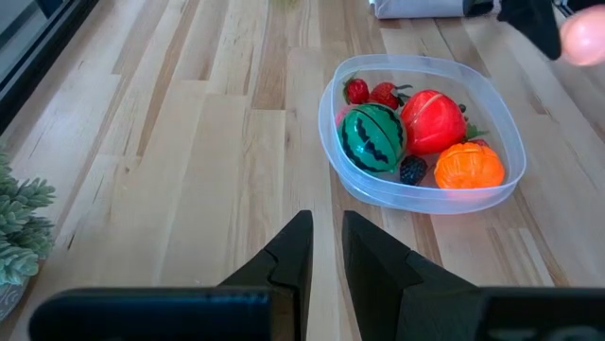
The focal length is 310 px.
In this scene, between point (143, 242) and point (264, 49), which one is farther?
point (264, 49)

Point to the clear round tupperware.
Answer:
(422, 130)

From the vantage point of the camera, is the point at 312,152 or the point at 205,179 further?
the point at 312,152

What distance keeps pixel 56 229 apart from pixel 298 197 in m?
0.199

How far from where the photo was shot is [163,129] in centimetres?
31.0

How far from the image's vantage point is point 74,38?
15.08 inches

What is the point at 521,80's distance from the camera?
38.6 cm

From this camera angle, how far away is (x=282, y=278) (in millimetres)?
61

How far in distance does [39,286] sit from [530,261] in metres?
0.383

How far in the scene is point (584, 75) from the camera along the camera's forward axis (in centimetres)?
39.9

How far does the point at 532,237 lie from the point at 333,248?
0.581 feet

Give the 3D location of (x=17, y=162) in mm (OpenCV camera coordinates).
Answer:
(-262, -10, 276)

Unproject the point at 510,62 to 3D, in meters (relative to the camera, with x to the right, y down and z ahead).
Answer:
(0.276, -0.148, 0.406)

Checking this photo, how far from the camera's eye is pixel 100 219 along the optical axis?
252 millimetres

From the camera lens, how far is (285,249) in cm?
7.5

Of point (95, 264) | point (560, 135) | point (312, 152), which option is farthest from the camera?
point (560, 135)

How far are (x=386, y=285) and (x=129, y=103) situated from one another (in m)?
0.346

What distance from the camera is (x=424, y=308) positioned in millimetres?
51
